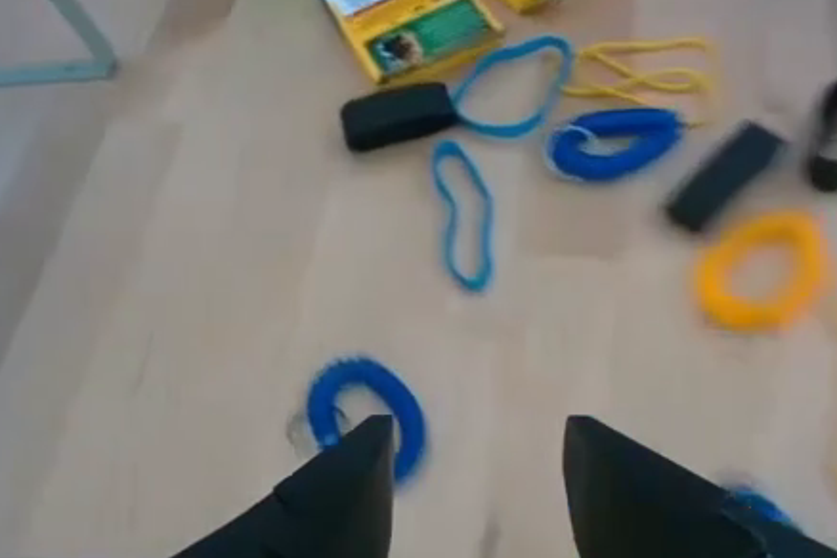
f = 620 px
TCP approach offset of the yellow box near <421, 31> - 26.4 cm
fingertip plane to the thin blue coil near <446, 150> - 22.1 cm
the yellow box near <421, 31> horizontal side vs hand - left
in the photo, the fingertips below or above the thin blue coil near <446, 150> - below
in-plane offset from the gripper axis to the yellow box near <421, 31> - left 1.0 cm, then up 9.6 cm
